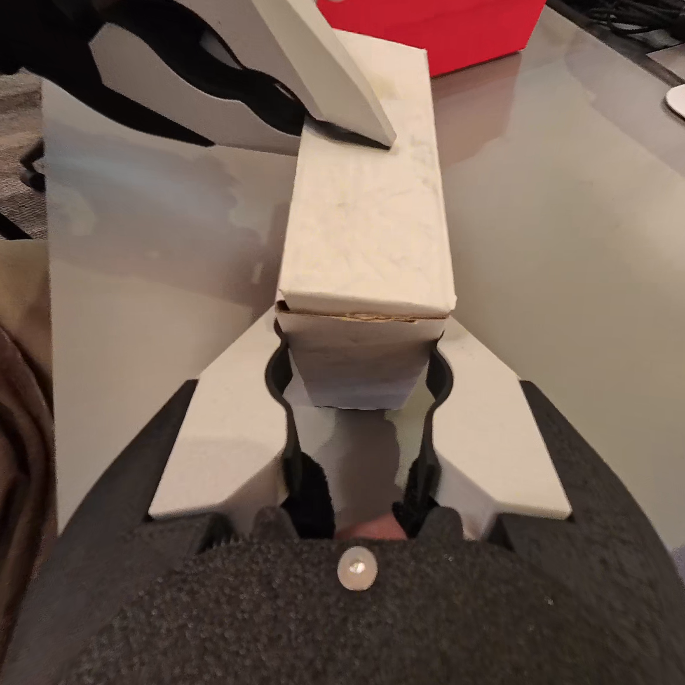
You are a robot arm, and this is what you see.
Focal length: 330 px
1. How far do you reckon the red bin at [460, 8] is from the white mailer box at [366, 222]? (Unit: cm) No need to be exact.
33 centimeters
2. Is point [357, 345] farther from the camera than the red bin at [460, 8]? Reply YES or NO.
NO
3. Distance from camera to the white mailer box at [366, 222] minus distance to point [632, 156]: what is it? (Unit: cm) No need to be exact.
-17 centimeters
